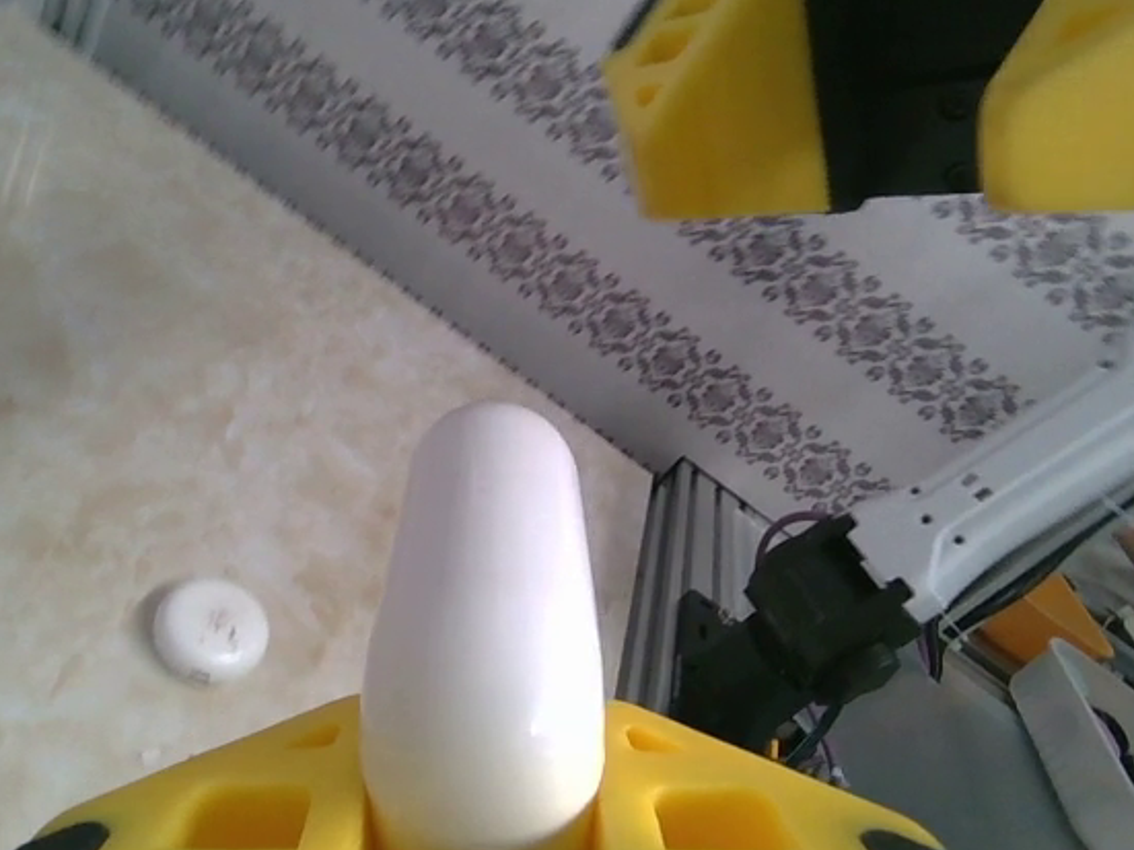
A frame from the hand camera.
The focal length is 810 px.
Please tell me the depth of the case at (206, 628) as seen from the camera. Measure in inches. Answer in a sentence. Along the camera's viewing axis, the case at (206, 628) is 13.6 inches out.
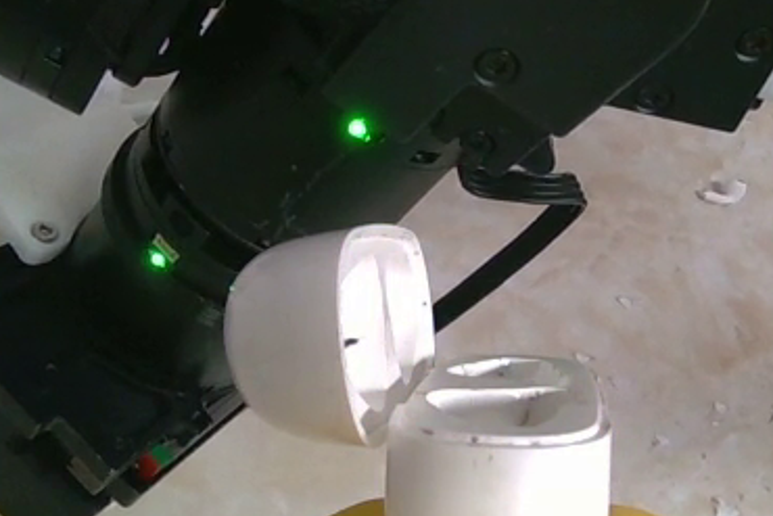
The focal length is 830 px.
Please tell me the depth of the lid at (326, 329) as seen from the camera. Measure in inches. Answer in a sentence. Along the camera's viewing axis, the lid at (326, 329) is 2.7 inches out.
